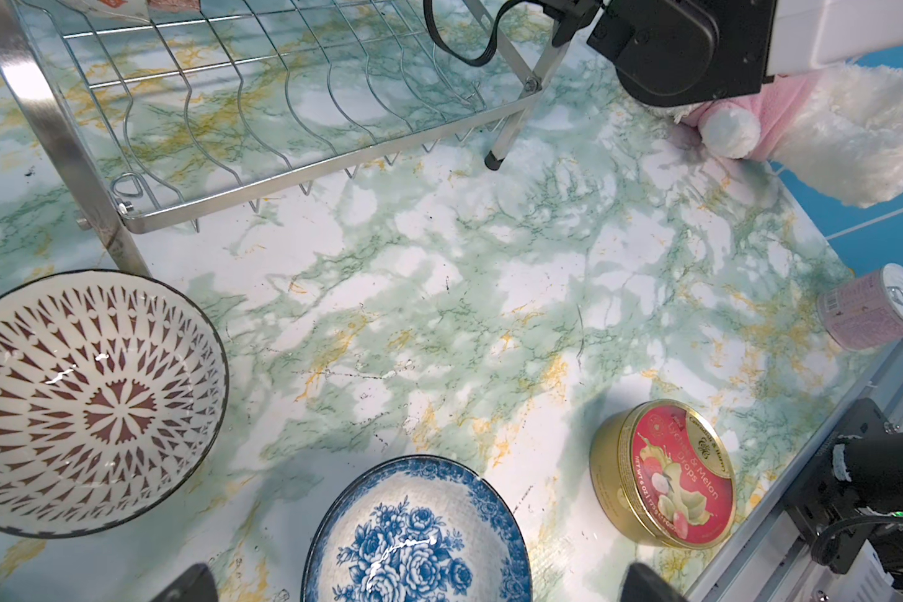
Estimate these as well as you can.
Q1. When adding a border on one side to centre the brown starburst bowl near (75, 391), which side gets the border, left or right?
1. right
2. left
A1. 2

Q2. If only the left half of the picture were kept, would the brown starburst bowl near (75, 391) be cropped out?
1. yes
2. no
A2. 2

